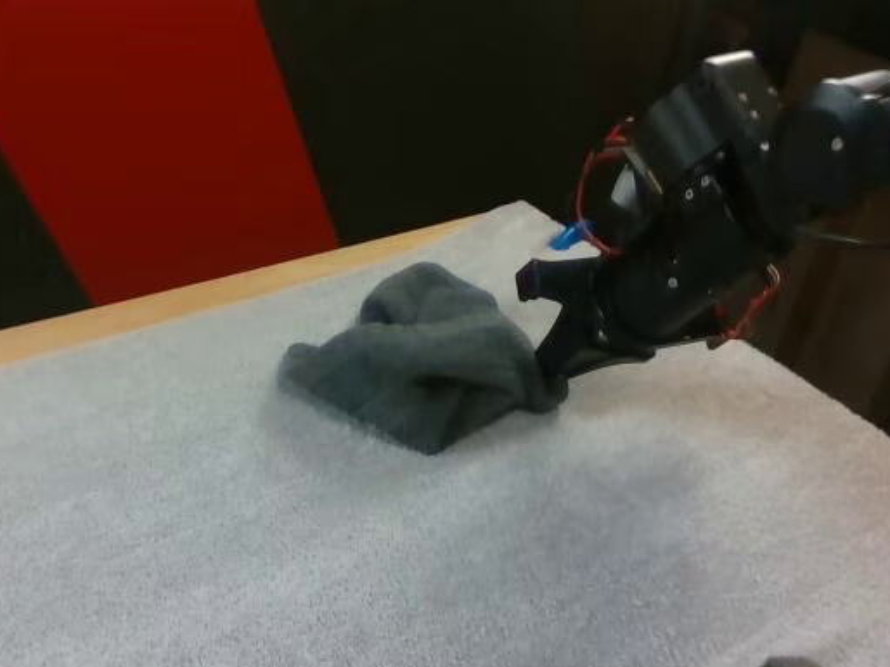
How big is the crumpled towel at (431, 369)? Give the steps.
Actual size: about 11.7 cm
Endpoints: (357, 423), (506, 317)
Size in pixels = sqrt((506 - 357)^2 + (423 - 317)^2) = 183 px
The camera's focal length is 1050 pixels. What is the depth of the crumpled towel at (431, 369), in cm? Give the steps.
Depth = focal length * actual size / size in pixels = 1050 * 11.7 / 183 = 67.1 cm
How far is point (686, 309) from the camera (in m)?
0.52
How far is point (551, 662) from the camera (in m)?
0.52
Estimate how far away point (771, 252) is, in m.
0.47
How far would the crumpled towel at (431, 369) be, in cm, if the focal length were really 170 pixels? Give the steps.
Depth = focal length * actual size / size in pixels = 170 * 11.7 / 183 = 10.9 cm
